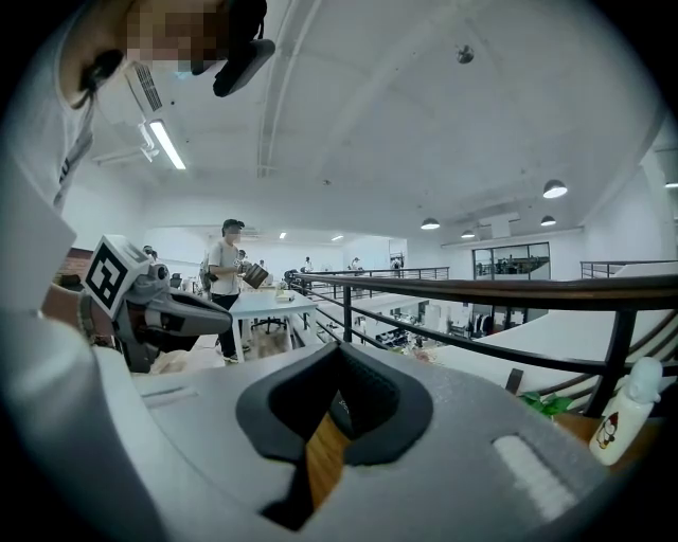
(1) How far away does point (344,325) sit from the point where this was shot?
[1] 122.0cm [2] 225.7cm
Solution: [1]
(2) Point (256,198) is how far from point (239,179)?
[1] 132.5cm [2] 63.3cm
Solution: [2]
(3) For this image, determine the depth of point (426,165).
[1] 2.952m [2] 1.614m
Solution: [1]
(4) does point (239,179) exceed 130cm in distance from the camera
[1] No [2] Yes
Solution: [2]
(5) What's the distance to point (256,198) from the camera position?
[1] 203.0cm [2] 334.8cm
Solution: [2]
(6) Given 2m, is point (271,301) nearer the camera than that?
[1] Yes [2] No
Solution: [1]
